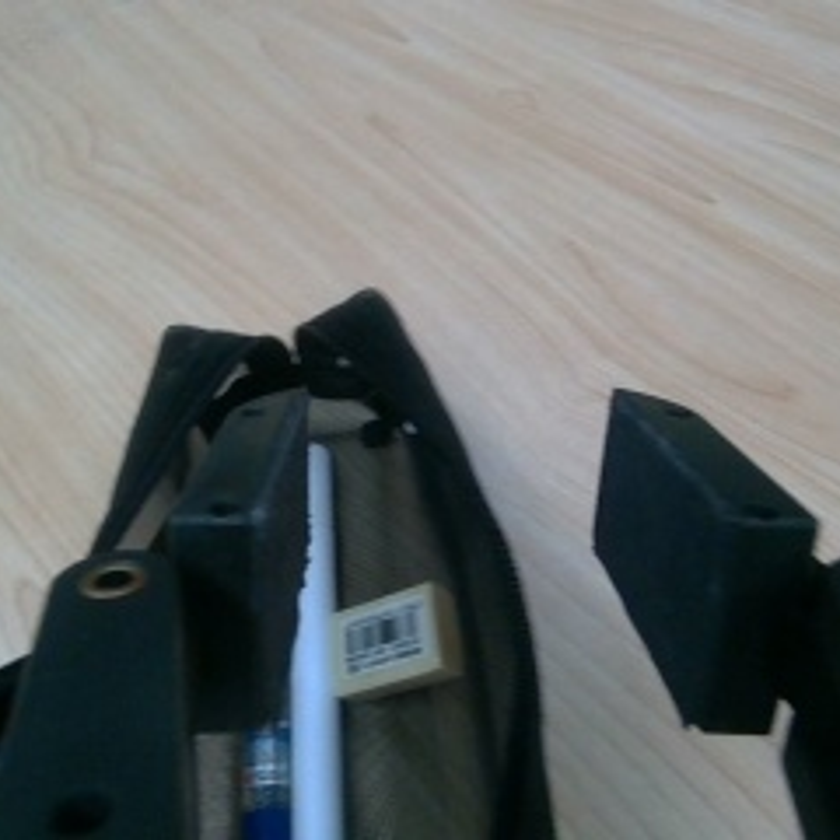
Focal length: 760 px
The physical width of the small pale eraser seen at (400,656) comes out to 2cm.
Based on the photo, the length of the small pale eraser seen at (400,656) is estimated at 3cm.
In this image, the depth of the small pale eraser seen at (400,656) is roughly 19cm.
